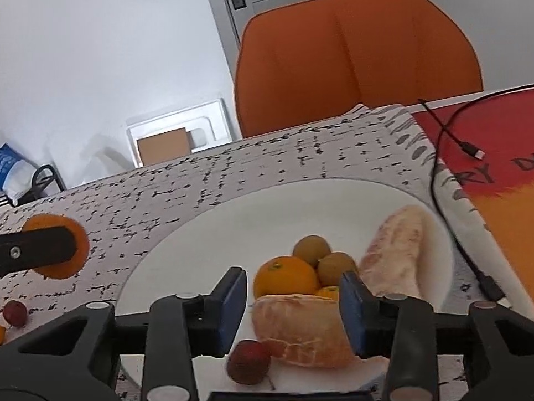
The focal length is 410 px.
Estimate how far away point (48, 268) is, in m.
0.164
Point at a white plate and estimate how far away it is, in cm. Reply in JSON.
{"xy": [249, 229], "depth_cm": 31.4}
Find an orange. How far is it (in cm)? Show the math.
Pixel: (286, 274)
Endpoints: (255, 278), (316, 273)
Size in pixels = √((316 - 255)² + (278 - 273)²) = 61 px
Real size ≈ 3.6 cm
Depth = focal length · real size / size in pixels = 410 · 3.6 / 61 = 24.2 cm
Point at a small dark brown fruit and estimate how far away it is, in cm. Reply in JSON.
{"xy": [249, 359], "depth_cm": 20.0}
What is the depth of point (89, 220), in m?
0.458
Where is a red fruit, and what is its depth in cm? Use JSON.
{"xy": [13, 312], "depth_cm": 29.1}
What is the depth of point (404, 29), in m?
0.770
